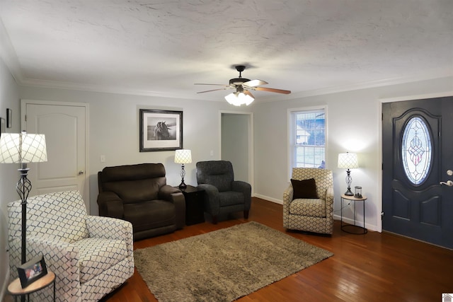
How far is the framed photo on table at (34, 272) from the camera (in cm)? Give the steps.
Edges: (19, 278), (46, 263)
Actual size ≈ 21.6 cm
Apparent size = √((46 − 19)² + (278 − 263)²) = 31 px
Focal length ≈ 270 px
Distance = focal length × actual size ÷ apparent size = 270 × 21.6 ÷ 31 = 188.1 cm
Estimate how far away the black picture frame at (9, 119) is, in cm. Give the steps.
Edges: (8, 108), (8, 128)
Actual size ≈ 20.8 cm
Apparent size = 128 − 108 = 20 px
Distance = focal length × actual size ÷ apparent size = 270 × 20.8 ÷ 20 = 280.8 cm
